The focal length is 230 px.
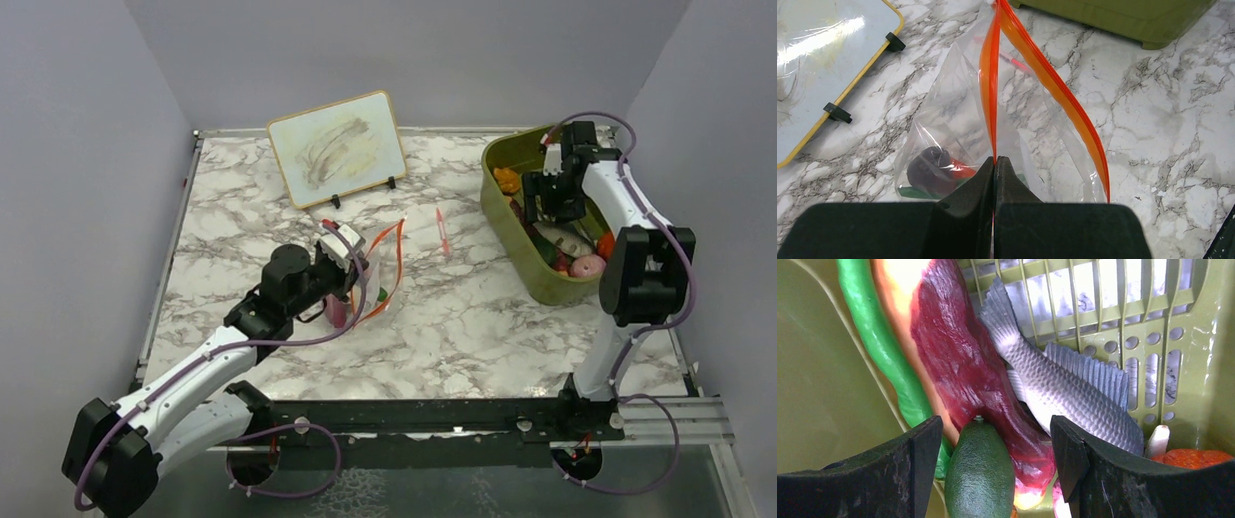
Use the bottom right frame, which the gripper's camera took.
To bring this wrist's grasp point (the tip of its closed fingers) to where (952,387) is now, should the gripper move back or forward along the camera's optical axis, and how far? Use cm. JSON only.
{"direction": "forward", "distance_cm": 2.9}

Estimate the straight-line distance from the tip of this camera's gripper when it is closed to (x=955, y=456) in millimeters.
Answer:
49

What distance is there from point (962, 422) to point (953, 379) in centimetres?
3.9

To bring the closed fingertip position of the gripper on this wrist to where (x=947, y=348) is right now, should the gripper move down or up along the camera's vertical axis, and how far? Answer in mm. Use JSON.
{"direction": "up", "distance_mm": 47}

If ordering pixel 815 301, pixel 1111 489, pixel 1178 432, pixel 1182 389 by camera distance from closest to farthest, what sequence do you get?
pixel 1111 489 → pixel 815 301 → pixel 1182 389 → pixel 1178 432

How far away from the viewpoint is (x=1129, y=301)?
0.541ft

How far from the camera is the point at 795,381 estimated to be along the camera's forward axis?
11.4cm

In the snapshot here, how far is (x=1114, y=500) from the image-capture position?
64 mm

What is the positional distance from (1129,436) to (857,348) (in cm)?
20.2

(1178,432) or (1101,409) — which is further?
(1178,432)

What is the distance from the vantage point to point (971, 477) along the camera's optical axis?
16.2 centimetres

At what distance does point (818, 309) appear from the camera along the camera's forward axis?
128mm

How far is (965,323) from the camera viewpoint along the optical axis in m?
0.150

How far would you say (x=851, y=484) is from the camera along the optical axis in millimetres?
60

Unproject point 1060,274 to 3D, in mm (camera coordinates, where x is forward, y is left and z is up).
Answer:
(160, -36, 80)

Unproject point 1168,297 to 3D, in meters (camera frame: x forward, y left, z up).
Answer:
(0.162, -0.112, 0.065)

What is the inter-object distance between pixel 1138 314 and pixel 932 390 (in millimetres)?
162

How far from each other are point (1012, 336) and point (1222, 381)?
165mm

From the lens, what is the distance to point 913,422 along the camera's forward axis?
171 millimetres

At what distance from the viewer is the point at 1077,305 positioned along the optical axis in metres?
0.169

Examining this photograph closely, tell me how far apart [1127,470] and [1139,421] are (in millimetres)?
176

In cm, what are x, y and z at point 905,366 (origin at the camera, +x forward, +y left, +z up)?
(15.4, 6.8, 1.6)

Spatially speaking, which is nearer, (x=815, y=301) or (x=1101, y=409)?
(x=815, y=301)

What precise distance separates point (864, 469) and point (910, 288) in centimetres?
11.0

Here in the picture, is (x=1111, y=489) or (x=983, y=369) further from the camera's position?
(x=983, y=369)

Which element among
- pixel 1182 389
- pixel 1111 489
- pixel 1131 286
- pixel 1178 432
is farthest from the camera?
pixel 1178 432

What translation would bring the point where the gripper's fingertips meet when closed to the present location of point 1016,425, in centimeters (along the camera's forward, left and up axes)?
(3.4, -1.4, -0.9)
